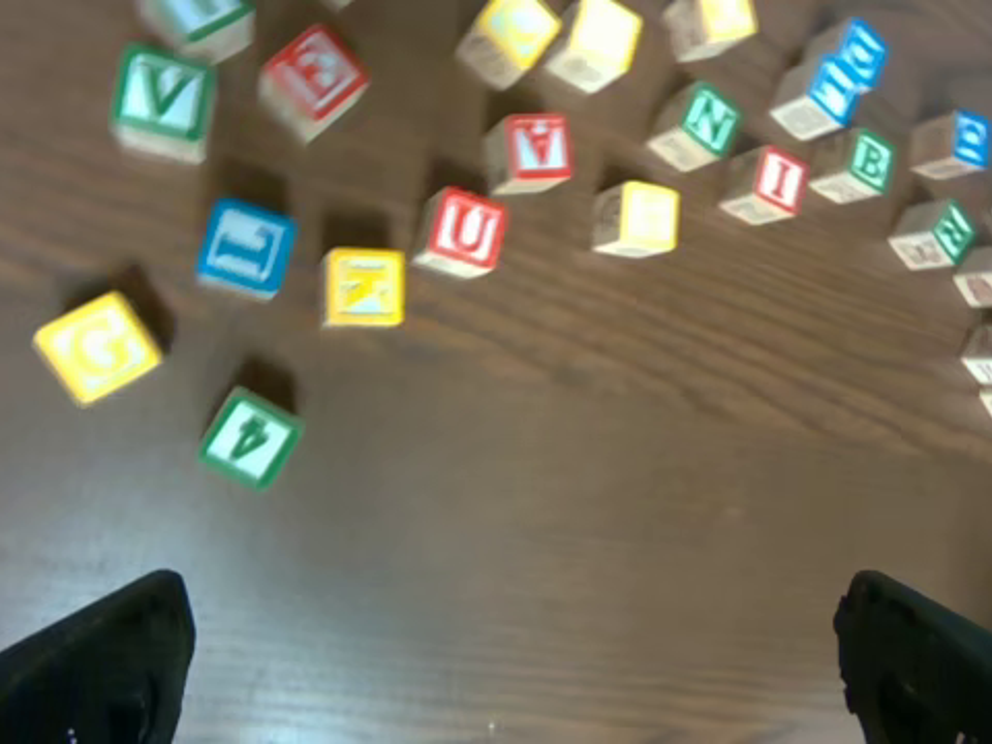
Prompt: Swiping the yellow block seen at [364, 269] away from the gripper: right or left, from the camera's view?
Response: Left

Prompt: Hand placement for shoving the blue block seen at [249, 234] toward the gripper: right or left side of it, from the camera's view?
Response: Left

